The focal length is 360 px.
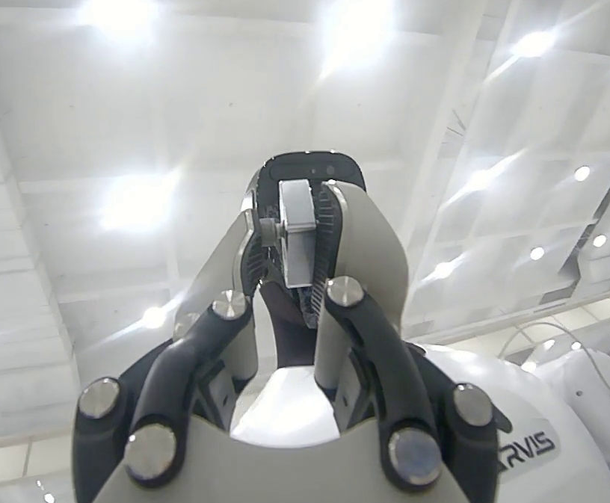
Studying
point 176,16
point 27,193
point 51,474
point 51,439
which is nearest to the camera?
point 176,16

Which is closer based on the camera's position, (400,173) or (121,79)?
(121,79)

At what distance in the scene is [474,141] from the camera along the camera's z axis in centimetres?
411.6

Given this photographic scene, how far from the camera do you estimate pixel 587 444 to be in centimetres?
28.5

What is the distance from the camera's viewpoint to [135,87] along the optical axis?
3209 mm

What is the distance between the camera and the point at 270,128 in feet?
12.109

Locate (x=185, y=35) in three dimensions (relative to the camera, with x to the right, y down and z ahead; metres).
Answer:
(-1.092, -2.042, 3.059)

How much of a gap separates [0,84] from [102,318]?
279.7 cm

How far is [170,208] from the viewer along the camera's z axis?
3883 mm

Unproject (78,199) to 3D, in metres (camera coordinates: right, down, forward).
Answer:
(-2.403, -0.563, 3.608)

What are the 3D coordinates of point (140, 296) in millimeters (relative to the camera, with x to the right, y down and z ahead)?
(-1941, 531, 4248)

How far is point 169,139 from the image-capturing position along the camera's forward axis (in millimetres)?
3531

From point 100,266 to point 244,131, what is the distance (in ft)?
7.656

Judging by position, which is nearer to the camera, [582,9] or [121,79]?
[121,79]

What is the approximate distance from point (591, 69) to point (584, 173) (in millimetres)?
1276

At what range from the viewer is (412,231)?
4.566m

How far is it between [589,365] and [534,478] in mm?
235

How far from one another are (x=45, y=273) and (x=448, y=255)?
16.516 ft

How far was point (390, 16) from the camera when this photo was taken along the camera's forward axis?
3326 mm

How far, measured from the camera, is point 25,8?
8.804ft

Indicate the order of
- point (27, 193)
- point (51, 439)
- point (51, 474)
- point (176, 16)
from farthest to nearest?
point (51, 439), point (51, 474), point (27, 193), point (176, 16)

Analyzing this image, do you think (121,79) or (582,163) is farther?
(582,163)

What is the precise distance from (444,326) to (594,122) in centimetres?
327.7
